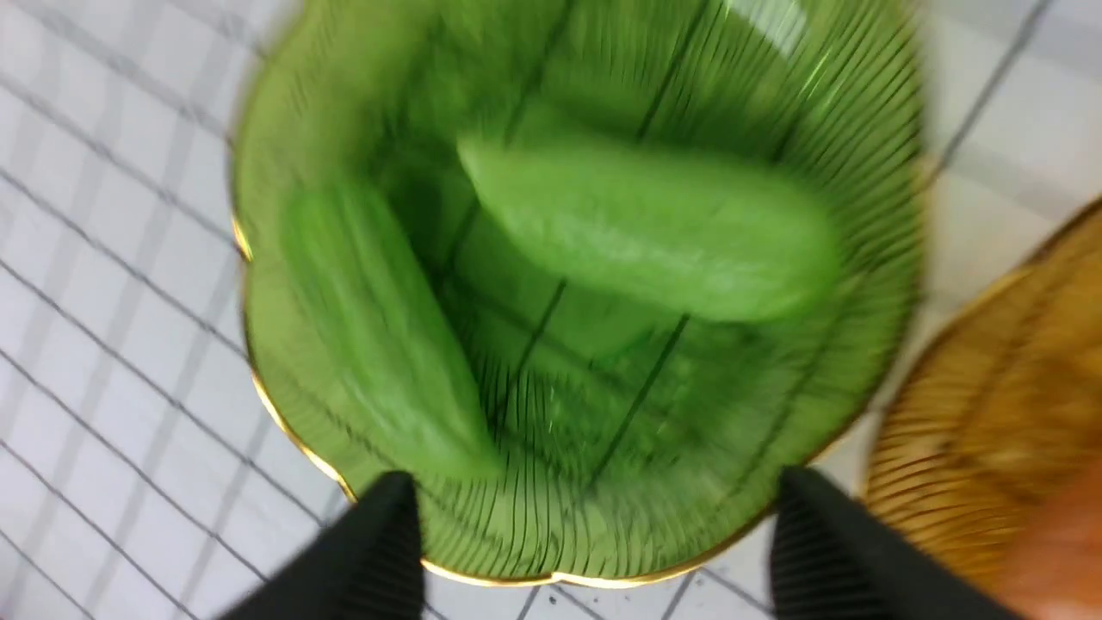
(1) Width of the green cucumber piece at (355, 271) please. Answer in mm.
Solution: About 44 millimetres.
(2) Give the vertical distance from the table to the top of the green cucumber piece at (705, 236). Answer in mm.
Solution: About 46 millimetres.
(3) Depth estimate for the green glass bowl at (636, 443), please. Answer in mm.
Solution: About 295 millimetres.
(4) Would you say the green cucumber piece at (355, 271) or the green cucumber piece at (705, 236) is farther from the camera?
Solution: The green cucumber piece at (355, 271).
